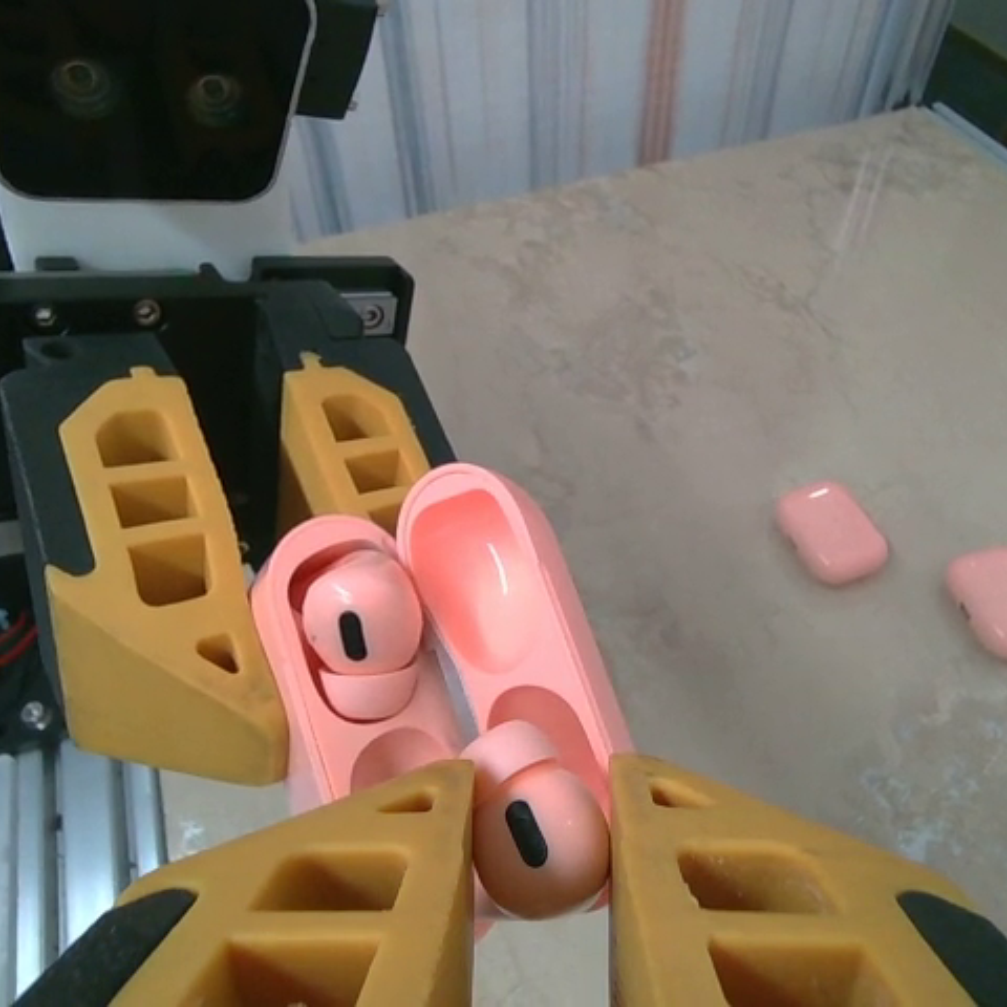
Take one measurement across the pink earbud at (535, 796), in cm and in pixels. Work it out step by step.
True span ≈ 2.0 cm
Edges: (528, 724), (548, 918)
Apparent span = sqrt((548 - 528)^2 + (918 - 724)^2) = 195 px
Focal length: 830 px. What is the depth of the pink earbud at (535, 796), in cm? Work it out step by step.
Depth = focal length * true span / apparent span = 830 * 2.0 / 195 = 8.5 cm
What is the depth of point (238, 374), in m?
0.165
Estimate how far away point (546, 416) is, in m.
0.515
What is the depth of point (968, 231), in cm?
63.3
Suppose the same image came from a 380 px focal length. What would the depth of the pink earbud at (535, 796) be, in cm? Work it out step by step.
Depth = focal length * true span / apparent span = 380 * 2.0 / 195 = 3.9 cm
